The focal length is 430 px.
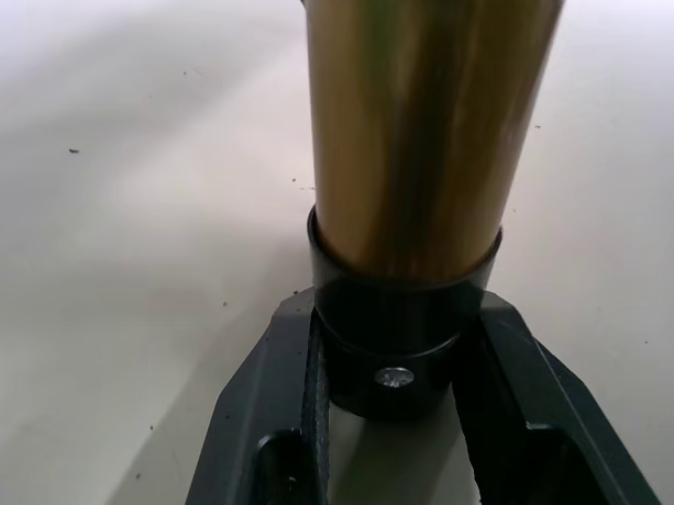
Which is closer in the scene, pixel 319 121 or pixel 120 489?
pixel 319 121

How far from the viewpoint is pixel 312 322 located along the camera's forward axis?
0.075m

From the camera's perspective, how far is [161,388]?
92mm

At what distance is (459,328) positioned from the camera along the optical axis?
7.1 cm

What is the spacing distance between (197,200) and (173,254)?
0.020 metres

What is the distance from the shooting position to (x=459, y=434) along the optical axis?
87 mm

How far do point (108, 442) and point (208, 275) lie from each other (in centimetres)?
4.2

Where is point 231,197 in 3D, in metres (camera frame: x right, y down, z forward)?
(-0.030, -0.016, 0.125)

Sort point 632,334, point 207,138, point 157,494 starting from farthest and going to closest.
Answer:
1. point 207,138
2. point 632,334
3. point 157,494

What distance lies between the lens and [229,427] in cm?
5.9

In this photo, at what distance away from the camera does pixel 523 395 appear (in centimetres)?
6.1

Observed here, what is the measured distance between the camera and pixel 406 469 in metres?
0.083

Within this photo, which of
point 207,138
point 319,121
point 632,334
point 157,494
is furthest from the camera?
point 207,138

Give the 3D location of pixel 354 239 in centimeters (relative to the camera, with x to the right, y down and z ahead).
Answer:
(0.2, -0.2, 6.0)

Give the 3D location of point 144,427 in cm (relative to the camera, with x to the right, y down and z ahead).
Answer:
(-3.9, 3.5, 8.7)

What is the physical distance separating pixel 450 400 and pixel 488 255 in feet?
0.128

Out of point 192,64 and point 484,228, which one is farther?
point 192,64

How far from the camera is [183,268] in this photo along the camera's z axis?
10.9 centimetres

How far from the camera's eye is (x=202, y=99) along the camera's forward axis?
0.158m

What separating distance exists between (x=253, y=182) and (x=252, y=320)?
1.83 inches
